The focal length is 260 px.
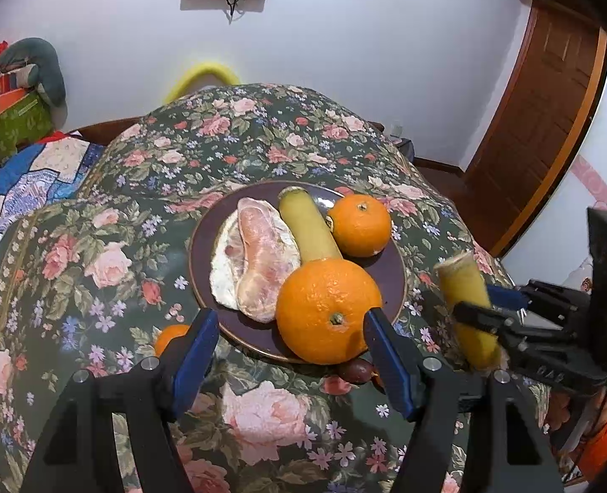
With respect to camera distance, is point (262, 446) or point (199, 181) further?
point (199, 181)

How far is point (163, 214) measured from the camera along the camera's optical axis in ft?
0.773

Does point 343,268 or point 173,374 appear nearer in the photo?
point 173,374

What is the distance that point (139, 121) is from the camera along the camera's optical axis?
1.547 ft

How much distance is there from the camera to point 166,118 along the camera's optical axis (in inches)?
18.06

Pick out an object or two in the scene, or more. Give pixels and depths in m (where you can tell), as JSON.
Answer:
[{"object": "dark reddish fruit", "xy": [354, 371], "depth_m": 0.162}, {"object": "dark round plate", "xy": [395, 264], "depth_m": 0.240}, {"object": "small orange", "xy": [360, 225], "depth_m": 0.220}, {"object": "wooden door", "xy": [544, 121]}, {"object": "large orange", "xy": [327, 310], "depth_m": 0.136}, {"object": "patchwork quilt", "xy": [39, 176]}]

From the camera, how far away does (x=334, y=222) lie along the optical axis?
0.228 m

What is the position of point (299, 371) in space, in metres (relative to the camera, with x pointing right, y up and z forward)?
(-0.002, -0.088, 0.166)

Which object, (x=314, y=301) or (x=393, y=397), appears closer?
(x=393, y=397)

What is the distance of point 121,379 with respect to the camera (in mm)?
61

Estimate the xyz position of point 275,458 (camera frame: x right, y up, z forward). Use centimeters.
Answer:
(-1.5, -12.7, 11.6)

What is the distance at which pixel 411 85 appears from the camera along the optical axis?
135.4 centimetres

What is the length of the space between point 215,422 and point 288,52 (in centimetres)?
147.7

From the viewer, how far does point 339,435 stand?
0.133 metres

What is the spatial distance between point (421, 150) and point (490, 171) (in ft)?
2.098

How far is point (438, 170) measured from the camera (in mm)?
2010

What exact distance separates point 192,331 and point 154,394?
0.113 feet

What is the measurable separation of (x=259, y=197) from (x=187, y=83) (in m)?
1.243
